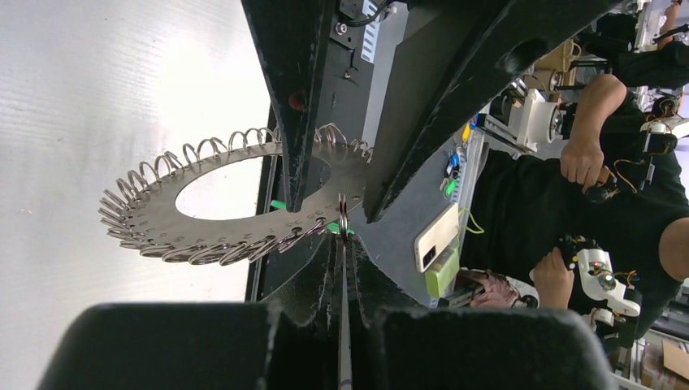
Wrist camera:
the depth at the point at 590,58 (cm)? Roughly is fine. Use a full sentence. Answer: The range from the camera to the point at 590,58 is 325 centimeters.
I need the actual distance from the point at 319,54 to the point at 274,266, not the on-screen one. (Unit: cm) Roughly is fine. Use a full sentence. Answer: The straight-line distance between the point at 319,54 and the point at 274,266 is 36 centimeters.
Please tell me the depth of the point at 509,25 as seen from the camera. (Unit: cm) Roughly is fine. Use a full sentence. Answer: Along the camera's viewing axis, the point at 509,25 is 7 centimeters out.
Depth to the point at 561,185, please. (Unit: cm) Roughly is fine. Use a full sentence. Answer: Measured from the camera, the point at 561,185 is 94 centimeters away.
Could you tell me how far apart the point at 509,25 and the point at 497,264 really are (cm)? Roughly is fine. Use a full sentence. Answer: The distance separating the point at 509,25 and the point at 497,264 is roughly 104 centimeters.
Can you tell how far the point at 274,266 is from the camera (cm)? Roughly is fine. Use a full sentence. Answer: The z-distance from the camera to the point at 274,266 is 42 centimeters.
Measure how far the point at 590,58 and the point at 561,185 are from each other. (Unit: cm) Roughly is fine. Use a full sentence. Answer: distance from the point at 590,58 to the point at 561,185 is roughly 312 centimeters
